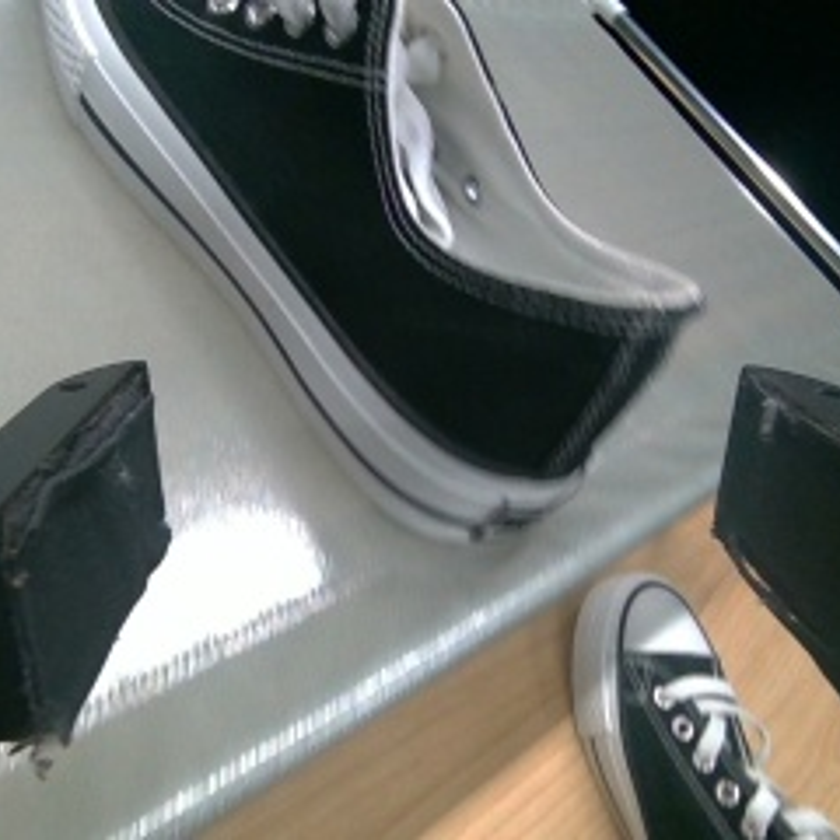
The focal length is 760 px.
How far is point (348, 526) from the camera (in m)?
0.406
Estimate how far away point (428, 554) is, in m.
0.416
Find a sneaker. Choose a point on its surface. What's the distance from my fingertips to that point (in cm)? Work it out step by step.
Where the fingertips would meet: pixel (429, 387), depth ≈ 10.8 cm
Sneaker: pixel (659, 715), depth ≈ 37.0 cm
Forward = object depth − fingertip depth = 37.0 − 10.8 = 26.2 cm
Right of the fingertips ≈ 12.4 cm
Down from the fingertips ≈ 14.9 cm
Straight-line distance = √(forward² + right² + down²) = √(26.2² + 12.4² + 14.9²) = 32.6 cm
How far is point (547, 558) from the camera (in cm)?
44.7
